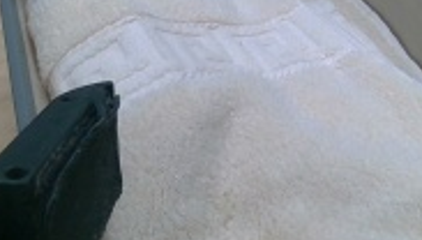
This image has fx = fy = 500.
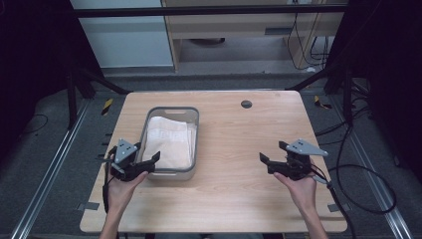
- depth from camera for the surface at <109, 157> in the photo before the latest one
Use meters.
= 0.097
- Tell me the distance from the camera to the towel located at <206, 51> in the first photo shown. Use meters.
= 0.226
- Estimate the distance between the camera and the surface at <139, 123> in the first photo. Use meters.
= 0.182
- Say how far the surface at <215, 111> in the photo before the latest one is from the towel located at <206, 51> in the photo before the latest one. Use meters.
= 0.043
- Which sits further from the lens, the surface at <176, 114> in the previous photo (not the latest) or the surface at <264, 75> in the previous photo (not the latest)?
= surface at <264, 75> in the previous photo (not the latest)
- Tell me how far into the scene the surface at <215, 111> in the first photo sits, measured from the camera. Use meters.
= 0.192
